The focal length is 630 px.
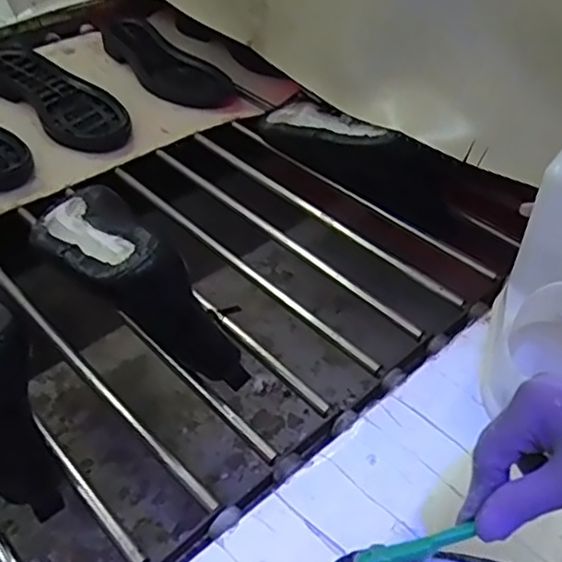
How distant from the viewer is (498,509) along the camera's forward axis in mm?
334

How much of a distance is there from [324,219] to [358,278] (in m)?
0.075

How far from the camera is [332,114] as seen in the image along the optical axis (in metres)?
0.687

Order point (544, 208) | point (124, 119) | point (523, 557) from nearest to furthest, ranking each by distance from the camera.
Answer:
1. point (523, 557)
2. point (544, 208)
3. point (124, 119)

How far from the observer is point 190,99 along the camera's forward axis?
0.864 m

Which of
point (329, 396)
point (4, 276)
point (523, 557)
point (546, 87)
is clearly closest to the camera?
point (523, 557)

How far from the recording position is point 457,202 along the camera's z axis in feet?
2.049

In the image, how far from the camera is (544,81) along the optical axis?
1.860 ft

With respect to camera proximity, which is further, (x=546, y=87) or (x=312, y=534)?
(x=546, y=87)

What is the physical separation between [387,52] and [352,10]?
6.1cm

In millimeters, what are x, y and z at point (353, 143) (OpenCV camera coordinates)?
(75, -142, 639)

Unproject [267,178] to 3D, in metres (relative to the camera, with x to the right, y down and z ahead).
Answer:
(-0.015, -0.122, 0.744)

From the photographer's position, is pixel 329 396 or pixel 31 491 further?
pixel 329 396

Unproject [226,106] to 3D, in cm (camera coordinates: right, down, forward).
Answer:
(-7.4, -23.8, 85.3)

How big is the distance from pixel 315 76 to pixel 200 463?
424 mm

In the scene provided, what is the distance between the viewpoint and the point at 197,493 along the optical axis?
47.4 centimetres

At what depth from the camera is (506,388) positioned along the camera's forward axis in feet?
1.442

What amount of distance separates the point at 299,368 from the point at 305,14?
397 millimetres

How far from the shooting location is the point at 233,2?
82.7 centimetres

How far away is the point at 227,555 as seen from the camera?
40.6cm

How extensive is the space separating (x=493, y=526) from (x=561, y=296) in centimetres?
18.2

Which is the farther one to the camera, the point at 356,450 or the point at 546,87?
the point at 546,87

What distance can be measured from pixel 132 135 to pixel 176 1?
0.254m
